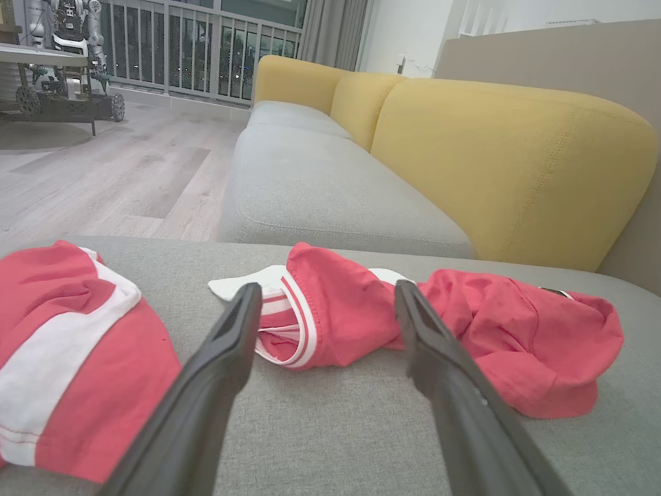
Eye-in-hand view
Q1. Please report the distance between the lens and the surface at (286, 461). Answer in metres.
A1. Maybe 0.20m.

Q2. I wonder if the surface at (301, 220) is further away from the camera than the surface at (74, 94). Write 1 for yes and 0 for no.
A2. 0

Q3. what depth is the surface at (348, 244) at
Answer in metres.
A3. Close to 0.66m.

Q4. What is the Euclidean distance between the surface at (45, 26) and the surface at (74, 94)? Answer in metres.
A4. Just about 0.42m.

Q5. What's the depth of the surface at (266, 76) in this frame? Answer in metres.
A5. The surface at (266, 76) sits about 2.67m away.

Q6. Can you tell how far the surface at (45, 26) is from the camera? Answer in metres.
A6. Its depth is about 2.09m.

Q7. Please report the distance between the lens and the surface at (29, 31). Answer in metres.
A7. Its depth is about 2.13m.

